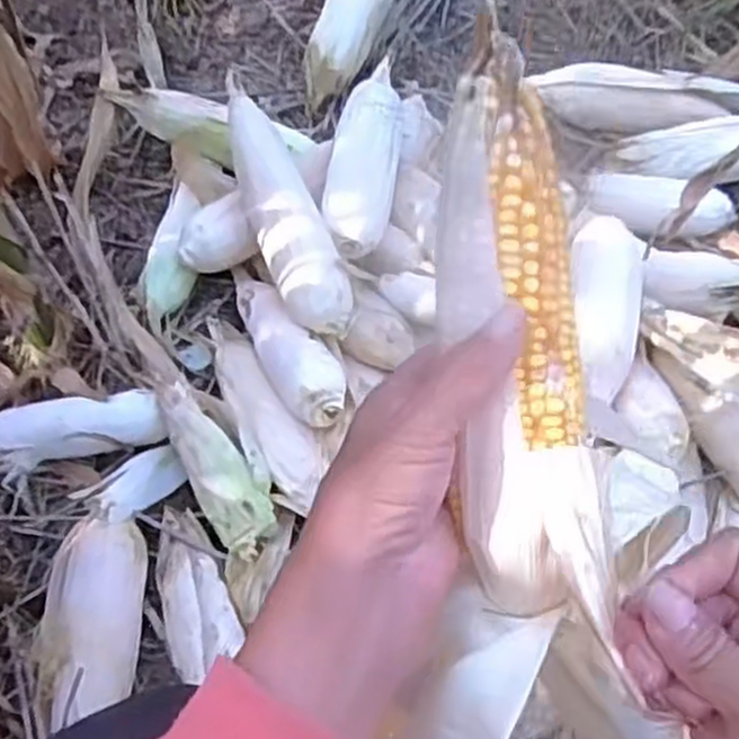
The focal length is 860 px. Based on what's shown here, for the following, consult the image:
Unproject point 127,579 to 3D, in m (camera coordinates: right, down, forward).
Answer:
(-0.200, 0.174, 0.693)

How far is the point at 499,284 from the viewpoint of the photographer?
1.082 feet

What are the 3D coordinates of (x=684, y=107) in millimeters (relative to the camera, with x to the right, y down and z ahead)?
(354, -291, 1009)

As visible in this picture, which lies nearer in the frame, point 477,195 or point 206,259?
point 477,195

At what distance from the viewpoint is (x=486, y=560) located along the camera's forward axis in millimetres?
342

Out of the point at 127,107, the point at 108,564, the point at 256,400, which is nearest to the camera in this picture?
the point at 108,564

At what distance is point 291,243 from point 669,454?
14.61 inches

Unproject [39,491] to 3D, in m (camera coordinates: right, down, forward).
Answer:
(-0.299, 0.111, 0.767)

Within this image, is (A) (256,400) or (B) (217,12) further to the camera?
(B) (217,12)

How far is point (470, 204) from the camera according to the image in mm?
335

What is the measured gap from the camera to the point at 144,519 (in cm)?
72.5

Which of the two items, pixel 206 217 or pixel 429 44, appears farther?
pixel 429 44

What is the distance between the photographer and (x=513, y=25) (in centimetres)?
114.2

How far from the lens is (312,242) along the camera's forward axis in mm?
780

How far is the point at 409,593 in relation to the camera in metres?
0.32

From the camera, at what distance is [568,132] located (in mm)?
1029

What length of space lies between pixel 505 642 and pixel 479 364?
10.9cm

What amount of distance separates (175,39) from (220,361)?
483 mm

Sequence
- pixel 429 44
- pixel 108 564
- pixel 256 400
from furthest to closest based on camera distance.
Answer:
pixel 429 44 > pixel 256 400 > pixel 108 564

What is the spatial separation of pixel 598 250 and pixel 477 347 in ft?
1.61

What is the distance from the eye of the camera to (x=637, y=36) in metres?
1.11

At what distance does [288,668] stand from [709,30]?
107.7 centimetres

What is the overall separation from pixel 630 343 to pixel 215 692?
1.810 ft
